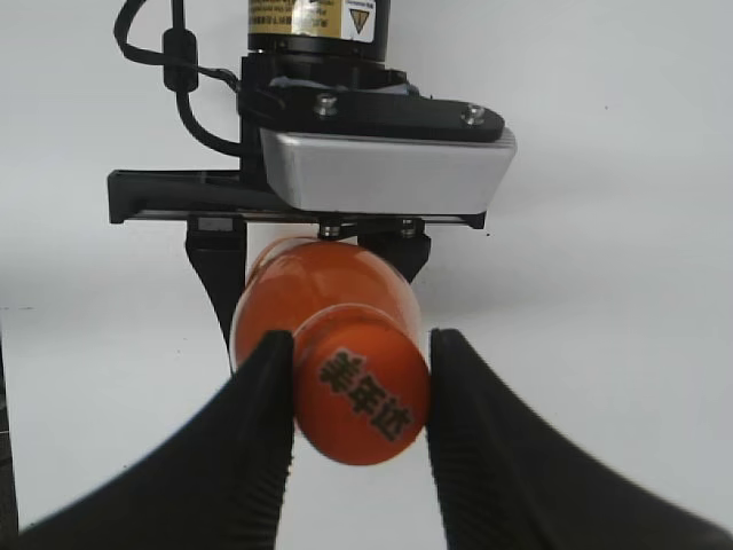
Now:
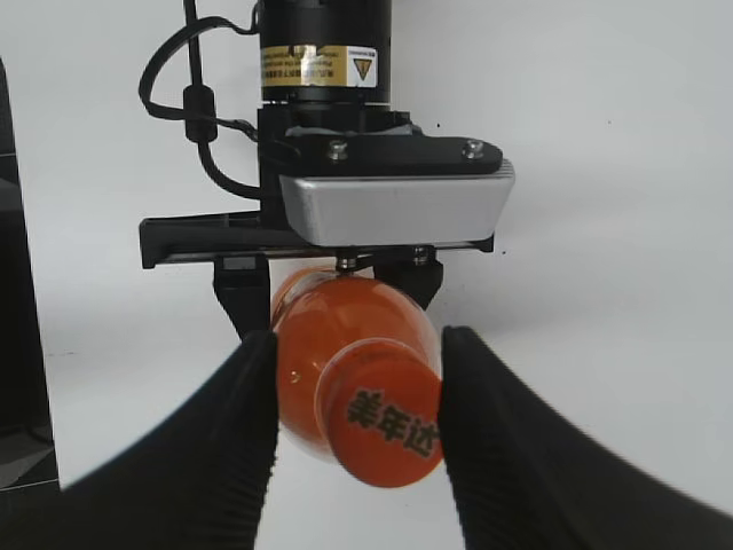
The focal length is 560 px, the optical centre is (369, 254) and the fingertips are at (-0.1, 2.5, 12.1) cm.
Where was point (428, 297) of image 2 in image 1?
[414, 270]
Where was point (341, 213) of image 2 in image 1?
[327, 174]
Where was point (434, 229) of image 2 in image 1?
[426, 199]
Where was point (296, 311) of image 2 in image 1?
[270, 274]
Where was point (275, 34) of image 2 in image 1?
out of view
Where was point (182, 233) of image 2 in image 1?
[155, 187]
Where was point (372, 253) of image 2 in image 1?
[357, 222]
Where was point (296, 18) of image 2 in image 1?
out of view
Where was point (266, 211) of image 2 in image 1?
[245, 169]
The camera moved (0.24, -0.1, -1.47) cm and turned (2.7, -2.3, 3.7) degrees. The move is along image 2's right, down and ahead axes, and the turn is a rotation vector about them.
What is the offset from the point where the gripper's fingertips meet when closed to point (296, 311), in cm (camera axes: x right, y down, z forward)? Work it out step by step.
In image 1: (270, 274)
Lens distortion: small
Without the rotation = (270, 274) rotated by (-2.7, 2.3, -3.7) degrees = (295, 306)
Shift in y = 306 - 311 = -5 px, too small to triangulate
Depth ~ 18.2 cm
Right of the camera = (x - centre x) * depth / focal length = (296 - 369) * 18.2 / 560 = -2.4 cm
Down from the camera = (y - centre y) * depth / focal length = (311 - 254) * 18.2 / 560 = 1.9 cm
Offset = (right, down, depth) - fingertips = (-2.4, 1.9, 18.2) - (-0.1, 2.5, 12.1) = (-2.3, -0.6, 6.1) cm
Would closing now pinch that exact spot? no
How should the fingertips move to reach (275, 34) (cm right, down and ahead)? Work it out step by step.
In image 1: out of view, so can't triangulate
Depth ~ 22.0 cm
Right of the camera = (x - centre x) * depth / focal length = (275 - 369) * 22.0 / 560 = -3.7 cm
Down from the camera = (y - centre y) * depth / focal length = (34 - 254) * 22.0 / 560 = -8.6 cm
Offset = (right, down, depth) - fingertips = (-3.7, -8.6, 22.0) - (-0.1, 2.5, 12.1) = (-3.6, -11.1, 9.9) cm
Would closing now pinch that exact spot? no
